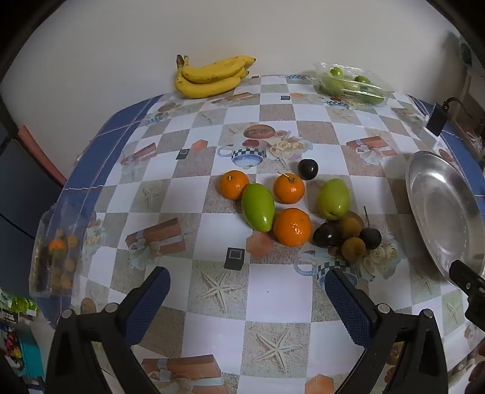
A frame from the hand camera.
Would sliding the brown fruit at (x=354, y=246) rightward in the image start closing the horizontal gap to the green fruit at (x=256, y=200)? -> No.
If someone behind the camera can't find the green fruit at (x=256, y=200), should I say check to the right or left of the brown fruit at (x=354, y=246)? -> Left.
